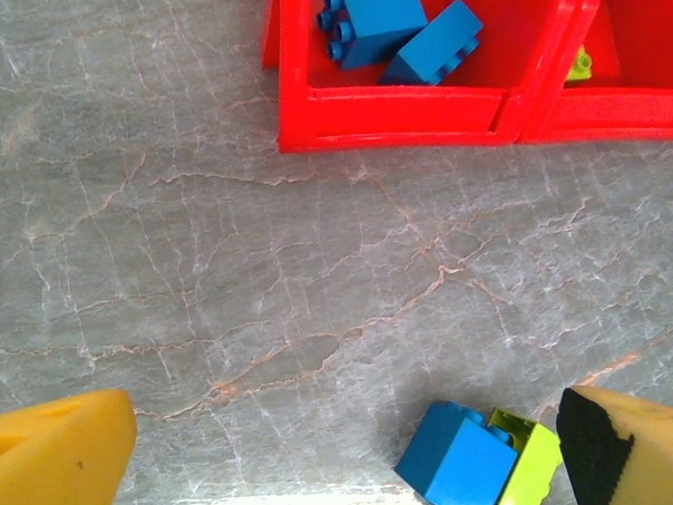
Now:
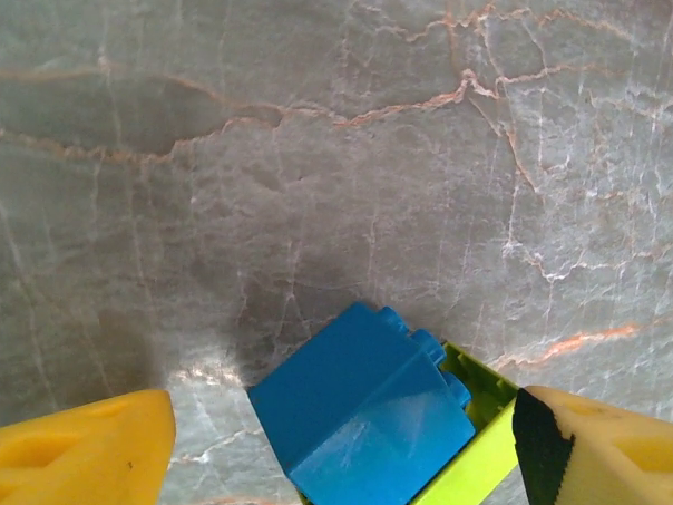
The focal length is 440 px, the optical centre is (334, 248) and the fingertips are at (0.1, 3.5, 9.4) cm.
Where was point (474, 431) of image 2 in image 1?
[513, 452]
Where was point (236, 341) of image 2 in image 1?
[379, 444]
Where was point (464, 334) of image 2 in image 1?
[505, 400]
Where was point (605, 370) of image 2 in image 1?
[628, 391]
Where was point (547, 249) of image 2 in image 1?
[535, 331]
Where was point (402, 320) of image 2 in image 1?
[461, 405]
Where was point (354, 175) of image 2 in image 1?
[405, 340]
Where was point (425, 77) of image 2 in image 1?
[420, 280]
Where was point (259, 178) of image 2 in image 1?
[362, 361]
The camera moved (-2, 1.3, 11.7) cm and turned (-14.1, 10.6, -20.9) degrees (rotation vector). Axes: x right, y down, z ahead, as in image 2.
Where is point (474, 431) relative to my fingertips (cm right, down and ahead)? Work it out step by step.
Match in image 1: (513, 452)
Lens distortion: small
Without the rotation = (513, 452) rotated by (14.1, -10.6, 20.9) degrees = (360, 358)
Disparity in x = 360 − 474 = -114 px
Pixels from centre = 360 − 334 = 26 px
Depth = (focal length × move right − pixels from centre × move ahead) / disparity = (440 × (-2) − 26 × 11.7) / (-114) = (-880 − 304.2) / (-114) = -1184.2 / (-114) = 10.4 cm
Right of the camera = (x − centre x) × depth / focal length = (474 − 334) × 10.4 / 440 = 3.3 cm
Down from the camera = (y − centre y) × depth / focal length = (431 − 248) × 10.4 / 440 = 4.3 cm
From the fingertips = (right, down, depth) − fingertips = (3.3, 4.3, 10.4) − (0.1, 3.5, 9.4) = (3.2, 0.8, 1.0) cm
Between the fingers? maybe
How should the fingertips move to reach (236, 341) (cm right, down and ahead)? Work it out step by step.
Match in image 1: (379, 444)
Lens distortion: small, but the shift is too small to rely on once the turn is undone
Depth ≈ 10.9 cm
Right of the camera = (x − centre x) × depth / focal length = (236 − 334) × 10.9 / 440 = -2.4 cm
Down from the camera = (y − centre y) × depth / focal length = (341 − 248) × 10.9 / 440 = 2.3 cm
From the fingertips = (right, down, depth) − fingertips = (-2.4, 2.3, 10.9) − (0.1, 3.5, 9.4) = (-2.5, -1.2, 1.5) cm
Between the fingers? no
